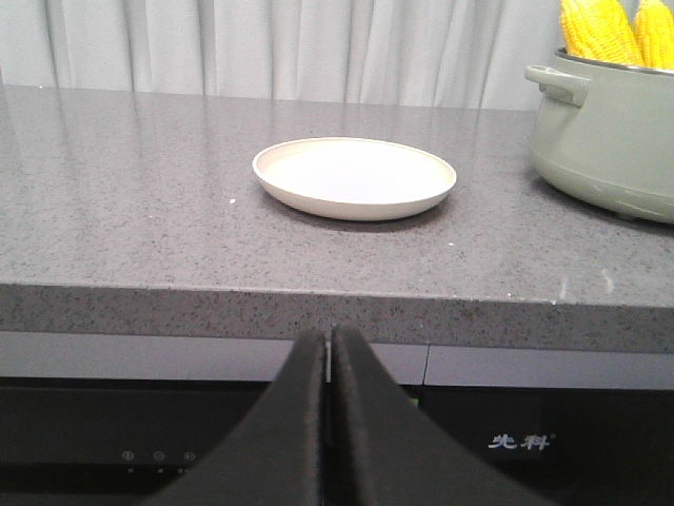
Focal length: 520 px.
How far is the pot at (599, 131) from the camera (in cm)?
45.5
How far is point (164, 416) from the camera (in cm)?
40.4
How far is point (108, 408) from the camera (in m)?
0.399
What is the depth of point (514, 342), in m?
0.370
